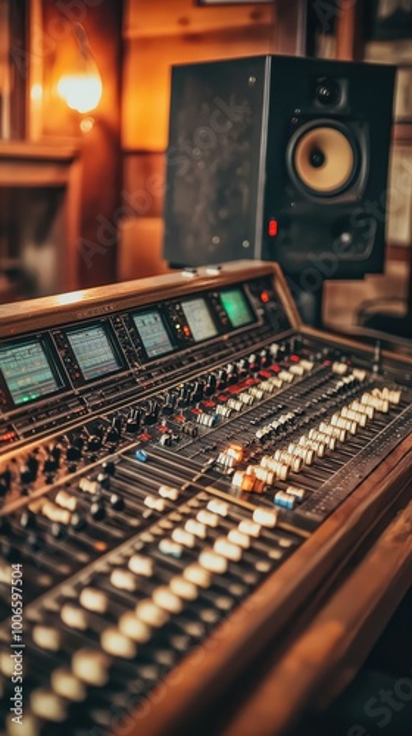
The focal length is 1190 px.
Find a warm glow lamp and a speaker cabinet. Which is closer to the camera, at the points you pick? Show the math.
Warm glow lamp: pixel (81, 78), depth: about 274.6 cm
Speaker cabinet: pixel (278, 165), depth: about 203.5 cm
Depths: 203.5 < 274.6
Closer: speaker cabinet
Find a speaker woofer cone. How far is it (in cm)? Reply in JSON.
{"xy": [322, 158], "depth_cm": 206.2}
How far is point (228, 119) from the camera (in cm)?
208.3
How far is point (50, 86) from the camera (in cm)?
279.1
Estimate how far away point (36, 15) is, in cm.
269.3
